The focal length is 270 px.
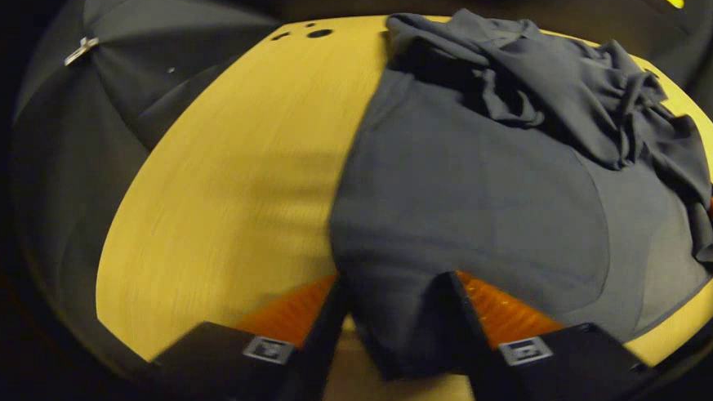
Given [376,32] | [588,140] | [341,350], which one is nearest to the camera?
[341,350]

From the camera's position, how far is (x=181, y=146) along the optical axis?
248 mm

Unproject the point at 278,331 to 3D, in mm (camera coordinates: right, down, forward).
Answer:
(-31, 57, 86)

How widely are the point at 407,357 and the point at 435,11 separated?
65.7 centimetres

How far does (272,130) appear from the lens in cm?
23.6

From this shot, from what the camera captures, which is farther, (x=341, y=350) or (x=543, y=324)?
(x=341, y=350)

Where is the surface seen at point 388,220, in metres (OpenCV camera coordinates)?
(0.018, 0.014, 0.150)

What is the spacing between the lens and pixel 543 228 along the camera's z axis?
0.129m

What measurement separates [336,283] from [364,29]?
0.491m

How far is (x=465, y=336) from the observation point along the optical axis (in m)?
0.086

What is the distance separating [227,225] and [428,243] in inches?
5.53

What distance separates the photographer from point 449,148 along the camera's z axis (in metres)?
0.176

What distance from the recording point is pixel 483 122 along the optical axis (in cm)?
18.3

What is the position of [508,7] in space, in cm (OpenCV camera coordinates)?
(31.3, -47.1, 34.3)

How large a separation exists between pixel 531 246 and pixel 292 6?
2.232 ft

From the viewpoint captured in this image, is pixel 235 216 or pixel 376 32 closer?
pixel 235 216

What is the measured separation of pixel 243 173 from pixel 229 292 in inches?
4.36

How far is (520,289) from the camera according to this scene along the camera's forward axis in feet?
0.369

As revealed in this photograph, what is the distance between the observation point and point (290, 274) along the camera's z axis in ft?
0.494

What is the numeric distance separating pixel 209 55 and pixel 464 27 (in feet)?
2.007

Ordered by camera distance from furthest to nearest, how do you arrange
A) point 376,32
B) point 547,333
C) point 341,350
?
1. point 376,32
2. point 341,350
3. point 547,333

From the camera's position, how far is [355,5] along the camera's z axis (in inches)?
17.00

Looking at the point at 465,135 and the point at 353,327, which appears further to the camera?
the point at 465,135
